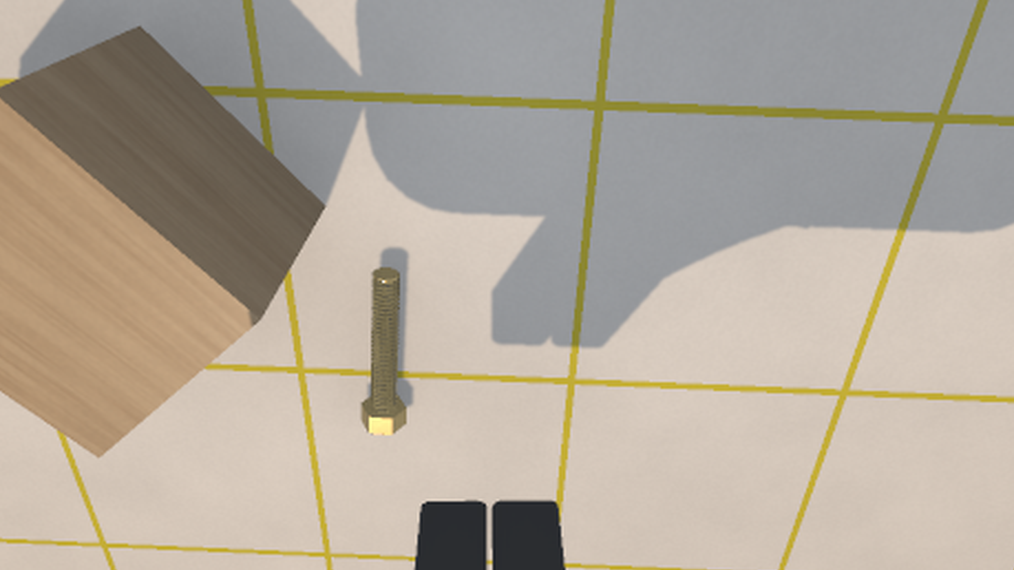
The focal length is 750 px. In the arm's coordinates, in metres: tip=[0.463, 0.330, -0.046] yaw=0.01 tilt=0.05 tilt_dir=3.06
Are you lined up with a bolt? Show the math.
Bolt: pixel (385, 356)
Spot straight below the gripper: (497, 393)
Error right in the picture ≈ -0.020 m
Error up in the picture ≈ 0.012 m
Picture right, in the arm's axes = (cos(yaw), sin(yaw)) = (cos(0.01), sin(0.01)) = (1.000, 0.010)
Picture up, in the arm's axes = (-sin(yaw), cos(yaw)) = (-0.010, 1.000)
Move = error right * picture right + error up * picture up = -0.020 * (1.000, 0.010) + 0.012 * (-0.010, 1.000) = (-0.020, 0.012) m
New position = tip + move = (0.463, 0.330) + (-0.020, 0.012) = (0.443, 0.342) m
Length of the move = sqrt((-0.020)^2 + 0.012^2) = 0.023 m
Lined up (within 0.02 m)? 0.023 >= 0.02, so no
